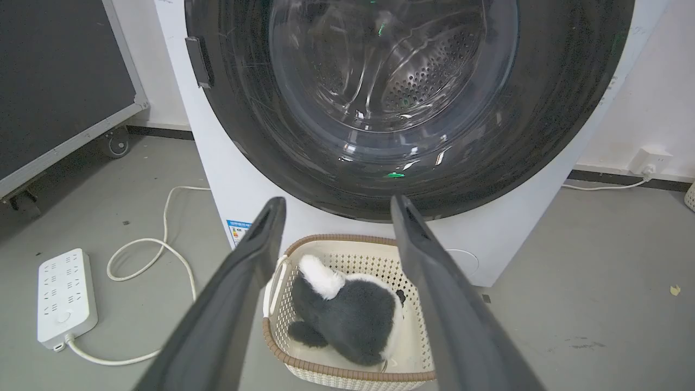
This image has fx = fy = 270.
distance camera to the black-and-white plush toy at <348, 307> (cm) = 44.9
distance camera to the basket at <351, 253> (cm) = 54.2
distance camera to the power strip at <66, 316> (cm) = 50.9
